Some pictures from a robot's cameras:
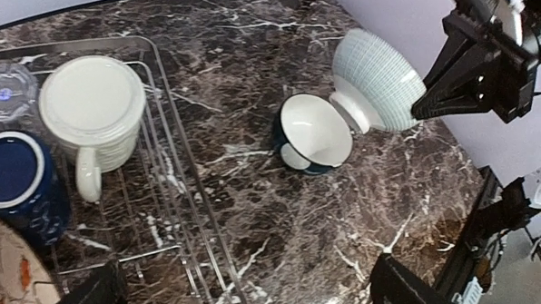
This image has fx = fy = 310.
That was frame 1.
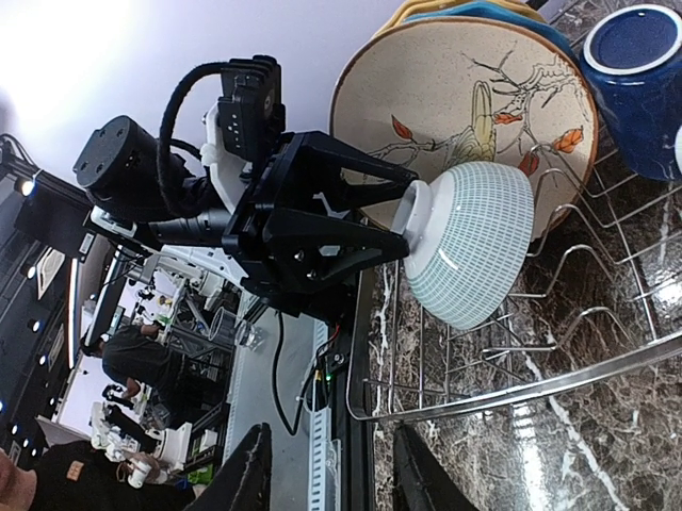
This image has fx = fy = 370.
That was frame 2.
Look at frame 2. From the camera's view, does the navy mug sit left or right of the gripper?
Right.

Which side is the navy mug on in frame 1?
Left.

